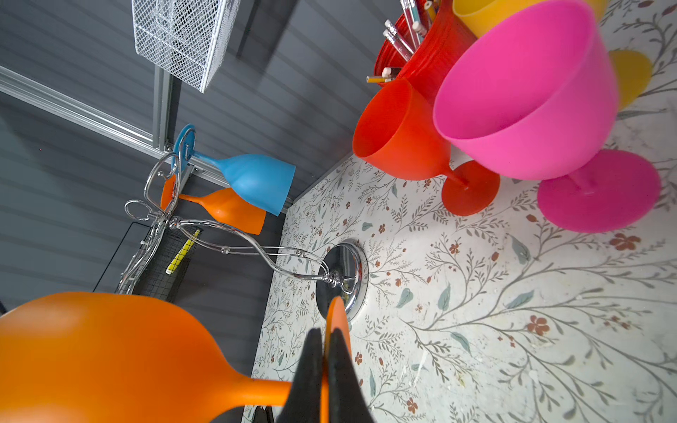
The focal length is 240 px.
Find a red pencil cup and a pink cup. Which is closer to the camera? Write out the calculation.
Red pencil cup: pixel (447, 40), depth: about 25.3 cm
Pink cup: pixel (527, 99), depth: about 18.0 cm
Comparison: 18.0 < 25.3
Answer: pink cup
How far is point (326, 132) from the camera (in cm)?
64.5
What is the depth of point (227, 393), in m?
0.106
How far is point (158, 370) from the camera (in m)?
0.100
